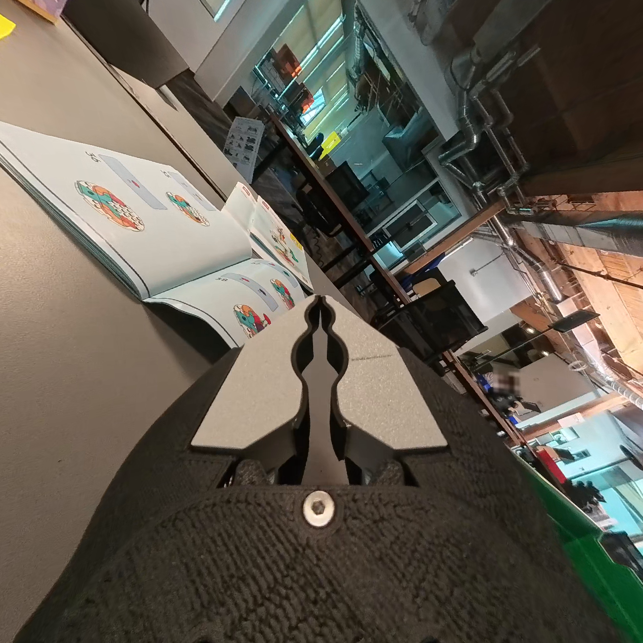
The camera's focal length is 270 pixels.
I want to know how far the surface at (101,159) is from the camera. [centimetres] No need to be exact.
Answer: Roughly 21 cm.
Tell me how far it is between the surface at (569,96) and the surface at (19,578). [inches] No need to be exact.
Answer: Roughly 186 in.
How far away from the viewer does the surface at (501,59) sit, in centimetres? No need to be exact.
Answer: Roughly 285 cm.
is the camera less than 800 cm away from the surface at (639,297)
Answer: Yep.
